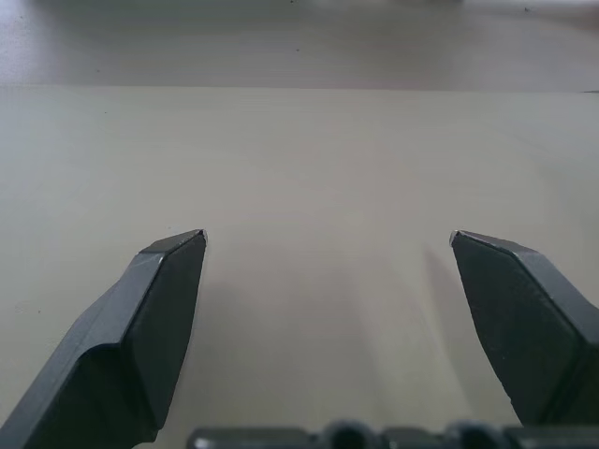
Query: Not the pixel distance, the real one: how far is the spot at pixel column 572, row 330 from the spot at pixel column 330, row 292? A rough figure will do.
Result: 62 millimetres.
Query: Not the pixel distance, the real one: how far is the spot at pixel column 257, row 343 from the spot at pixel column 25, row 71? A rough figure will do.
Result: 168 millimetres.
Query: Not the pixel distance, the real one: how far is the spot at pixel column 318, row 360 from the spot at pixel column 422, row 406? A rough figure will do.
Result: 29 millimetres.
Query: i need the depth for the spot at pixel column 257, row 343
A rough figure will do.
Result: 96 millimetres.
